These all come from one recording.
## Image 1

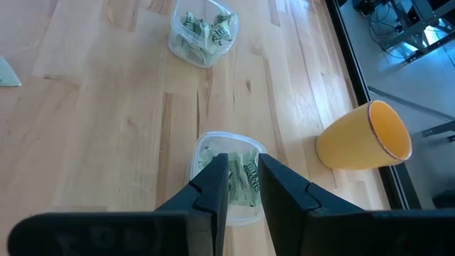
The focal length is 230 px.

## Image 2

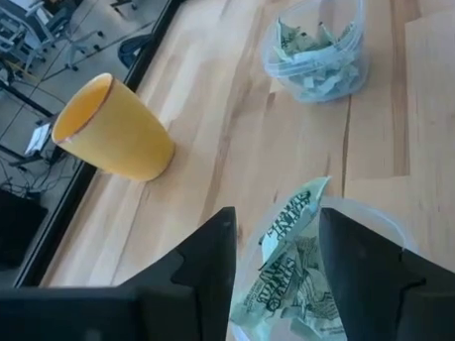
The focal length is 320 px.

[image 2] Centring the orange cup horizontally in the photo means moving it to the right.
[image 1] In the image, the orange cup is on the right.
